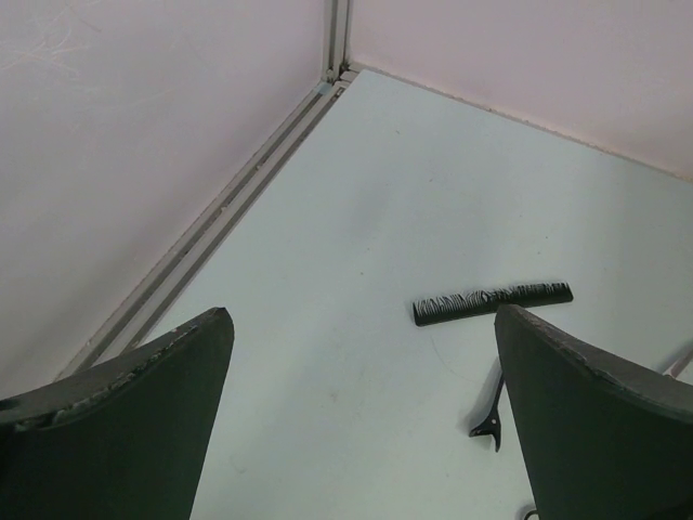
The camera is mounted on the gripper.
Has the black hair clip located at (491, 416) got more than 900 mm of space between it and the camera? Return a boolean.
False
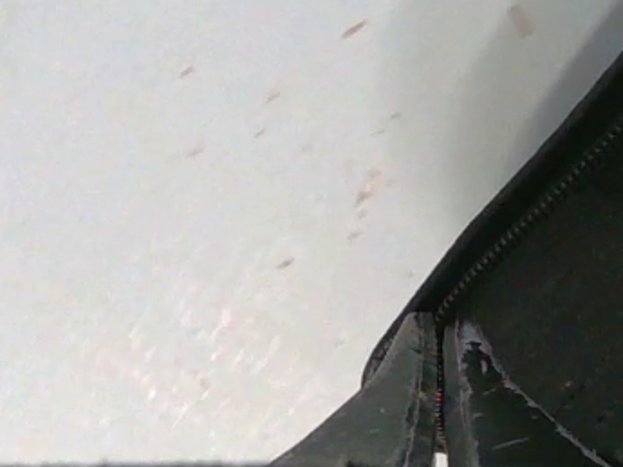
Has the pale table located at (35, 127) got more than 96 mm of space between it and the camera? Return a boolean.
True
